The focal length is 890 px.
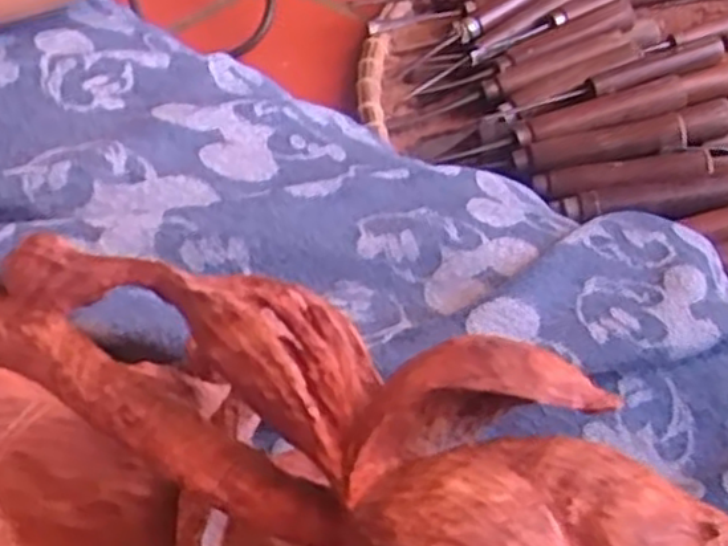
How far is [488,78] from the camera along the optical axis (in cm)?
57.1

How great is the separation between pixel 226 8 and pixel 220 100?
40.7 centimetres

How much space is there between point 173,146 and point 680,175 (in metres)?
0.30

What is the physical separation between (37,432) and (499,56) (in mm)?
434

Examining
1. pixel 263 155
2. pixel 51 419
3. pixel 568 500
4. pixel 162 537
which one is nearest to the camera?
pixel 568 500

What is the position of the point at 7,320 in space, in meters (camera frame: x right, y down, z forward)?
(-0.067, 0.009, 0.186)

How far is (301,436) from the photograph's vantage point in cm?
15.0

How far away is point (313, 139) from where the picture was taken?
1.088 feet

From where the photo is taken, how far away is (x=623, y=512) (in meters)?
0.12

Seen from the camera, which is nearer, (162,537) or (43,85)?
(162,537)

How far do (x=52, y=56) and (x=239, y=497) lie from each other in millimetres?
204

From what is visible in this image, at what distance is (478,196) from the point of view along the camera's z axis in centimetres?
31.7

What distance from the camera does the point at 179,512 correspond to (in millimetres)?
198

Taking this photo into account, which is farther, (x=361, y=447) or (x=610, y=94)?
(x=610, y=94)

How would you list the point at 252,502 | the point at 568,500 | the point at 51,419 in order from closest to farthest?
the point at 568,500 → the point at 252,502 → the point at 51,419

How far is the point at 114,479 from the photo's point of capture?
20.8 centimetres

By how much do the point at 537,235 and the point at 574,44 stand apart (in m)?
0.32

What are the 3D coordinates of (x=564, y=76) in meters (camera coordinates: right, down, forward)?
(0.129, -0.127, 0.560)

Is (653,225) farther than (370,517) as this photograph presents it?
Yes

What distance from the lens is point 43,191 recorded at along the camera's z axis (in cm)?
29.0

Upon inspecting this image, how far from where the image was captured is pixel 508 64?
0.58m

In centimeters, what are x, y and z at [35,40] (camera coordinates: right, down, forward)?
(-10.9, -7.9, 32.3)

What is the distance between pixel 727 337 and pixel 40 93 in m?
0.24
